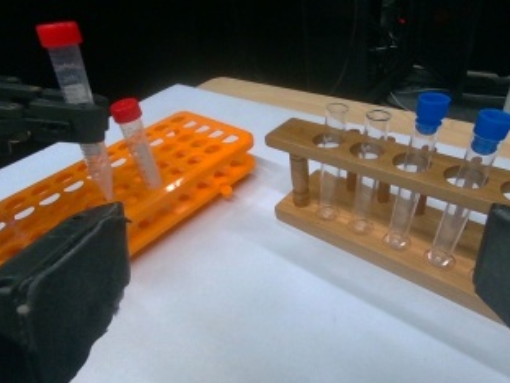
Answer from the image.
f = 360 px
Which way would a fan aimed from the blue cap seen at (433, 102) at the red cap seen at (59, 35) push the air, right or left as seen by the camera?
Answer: left
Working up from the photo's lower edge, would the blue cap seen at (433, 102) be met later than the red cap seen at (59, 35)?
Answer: no
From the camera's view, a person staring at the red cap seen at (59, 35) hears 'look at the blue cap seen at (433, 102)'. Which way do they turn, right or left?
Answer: right
